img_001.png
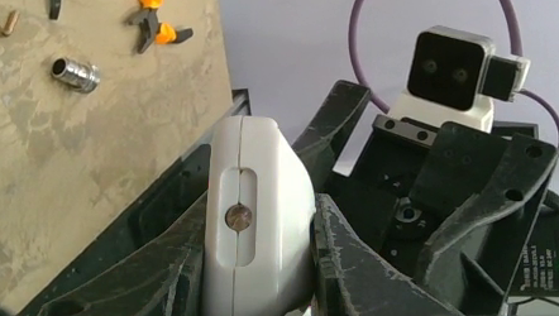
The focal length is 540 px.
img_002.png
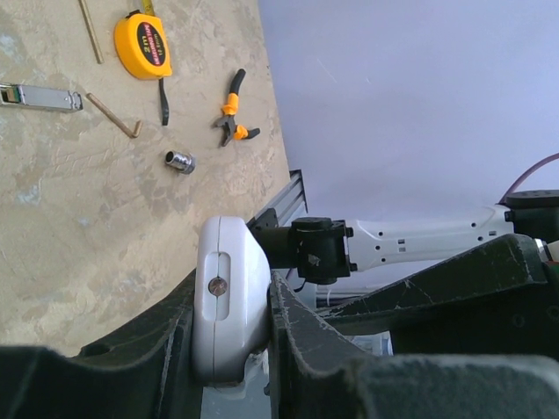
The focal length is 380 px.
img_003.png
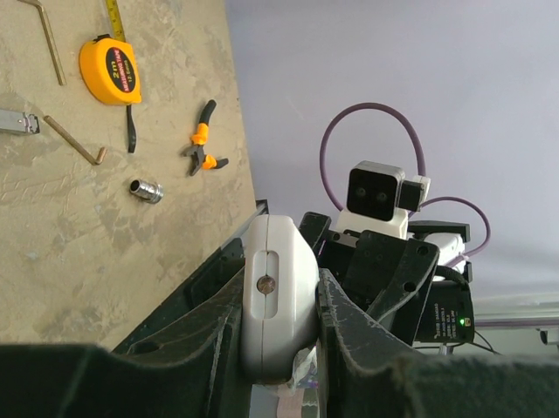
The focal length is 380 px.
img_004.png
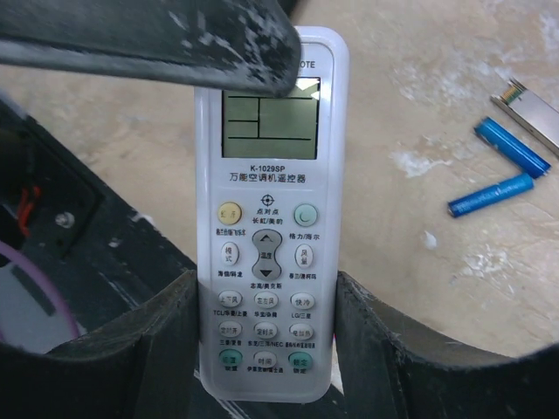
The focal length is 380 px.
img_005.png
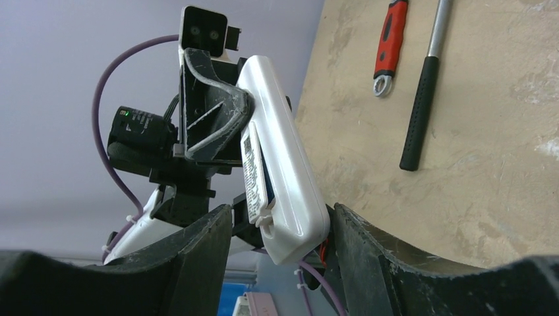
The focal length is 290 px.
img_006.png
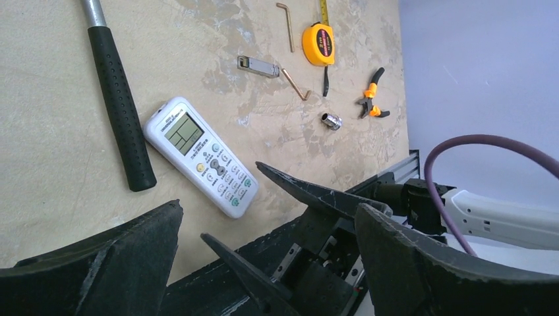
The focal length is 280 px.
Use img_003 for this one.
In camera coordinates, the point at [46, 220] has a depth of 0.288 meters.
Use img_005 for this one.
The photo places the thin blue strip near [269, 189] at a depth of 0.152 meters.
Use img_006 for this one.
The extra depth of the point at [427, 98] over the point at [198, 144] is 0.487 meters.
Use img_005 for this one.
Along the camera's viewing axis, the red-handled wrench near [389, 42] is 0.382 meters out.
